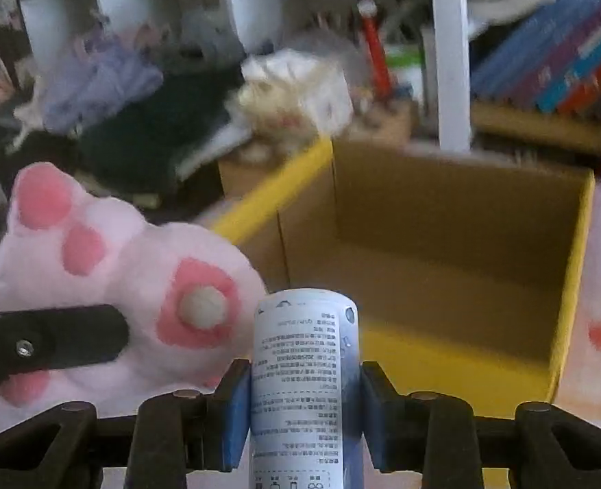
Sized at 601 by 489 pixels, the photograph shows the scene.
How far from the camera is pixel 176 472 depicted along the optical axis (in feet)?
0.22

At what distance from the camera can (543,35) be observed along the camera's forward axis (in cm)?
61.3

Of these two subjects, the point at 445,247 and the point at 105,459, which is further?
the point at 445,247

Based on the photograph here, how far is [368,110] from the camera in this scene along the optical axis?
0.71m

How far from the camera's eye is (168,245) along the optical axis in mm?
167

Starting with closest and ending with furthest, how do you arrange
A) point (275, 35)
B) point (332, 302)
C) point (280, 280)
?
point (332, 302), point (280, 280), point (275, 35)

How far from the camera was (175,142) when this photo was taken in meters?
0.66

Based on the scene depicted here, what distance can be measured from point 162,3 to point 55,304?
1227 mm

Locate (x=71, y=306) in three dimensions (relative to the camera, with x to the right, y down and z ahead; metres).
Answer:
(-0.074, 0.020, 0.153)

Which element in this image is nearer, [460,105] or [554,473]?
[554,473]

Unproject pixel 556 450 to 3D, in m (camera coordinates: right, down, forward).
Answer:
(0.041, 0.033, 0.070)

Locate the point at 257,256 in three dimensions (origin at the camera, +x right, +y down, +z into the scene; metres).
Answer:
(-0.034, 0.009, 0.403)

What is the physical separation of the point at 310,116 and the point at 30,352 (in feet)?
1.67

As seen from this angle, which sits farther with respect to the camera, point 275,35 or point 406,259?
point 275,35

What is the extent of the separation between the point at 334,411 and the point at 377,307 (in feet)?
1.08

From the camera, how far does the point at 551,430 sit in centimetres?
7.8

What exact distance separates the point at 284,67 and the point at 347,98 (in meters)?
0.09

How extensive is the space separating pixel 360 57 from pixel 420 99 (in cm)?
11.3

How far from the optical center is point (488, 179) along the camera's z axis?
402mm

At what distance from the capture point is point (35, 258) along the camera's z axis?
6.09 inches

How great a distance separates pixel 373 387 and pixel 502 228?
34.7 cm

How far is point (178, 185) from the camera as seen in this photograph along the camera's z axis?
626 millimetres

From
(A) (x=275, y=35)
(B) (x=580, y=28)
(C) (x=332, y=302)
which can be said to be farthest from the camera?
(A) (x=275, y=35)
